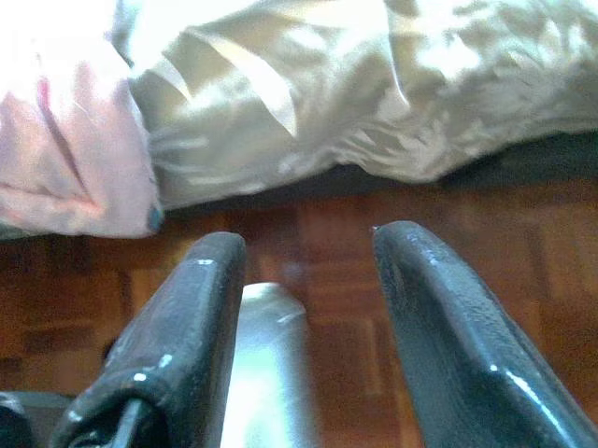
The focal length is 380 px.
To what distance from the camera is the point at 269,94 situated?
0.942 ft

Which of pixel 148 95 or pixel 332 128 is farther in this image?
pixel 332 128

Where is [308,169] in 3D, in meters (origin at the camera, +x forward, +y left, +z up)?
(0.387, -0.010, 0.052)

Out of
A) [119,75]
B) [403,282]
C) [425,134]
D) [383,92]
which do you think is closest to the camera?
[403,282]

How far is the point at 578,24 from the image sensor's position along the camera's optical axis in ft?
0.925

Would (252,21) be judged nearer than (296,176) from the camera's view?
Yes

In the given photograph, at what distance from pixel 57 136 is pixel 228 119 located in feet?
0.399

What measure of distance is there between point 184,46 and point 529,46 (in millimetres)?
259

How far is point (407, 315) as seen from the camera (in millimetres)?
80

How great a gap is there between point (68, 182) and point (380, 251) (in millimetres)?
280

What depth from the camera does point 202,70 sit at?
0.273 metres

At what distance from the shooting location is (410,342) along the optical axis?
3.12 inches

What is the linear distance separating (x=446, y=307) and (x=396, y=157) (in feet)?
1.149

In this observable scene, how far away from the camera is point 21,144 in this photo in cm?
26.5

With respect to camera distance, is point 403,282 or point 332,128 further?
point 332,128

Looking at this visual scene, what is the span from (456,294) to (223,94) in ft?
0.845

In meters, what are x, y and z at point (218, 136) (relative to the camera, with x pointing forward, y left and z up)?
(0.308, 0.066, 0.068)

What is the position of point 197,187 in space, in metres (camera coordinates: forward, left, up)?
(0.353, 0.095, 0.031)

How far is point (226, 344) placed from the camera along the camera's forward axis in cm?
7.2

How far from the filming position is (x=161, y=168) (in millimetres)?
320

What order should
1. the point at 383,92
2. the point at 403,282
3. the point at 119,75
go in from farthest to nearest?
the point at 383,92 > the point at 119,75 > the point at 403,282

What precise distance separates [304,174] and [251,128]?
0.103m

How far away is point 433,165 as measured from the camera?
0.395 meters
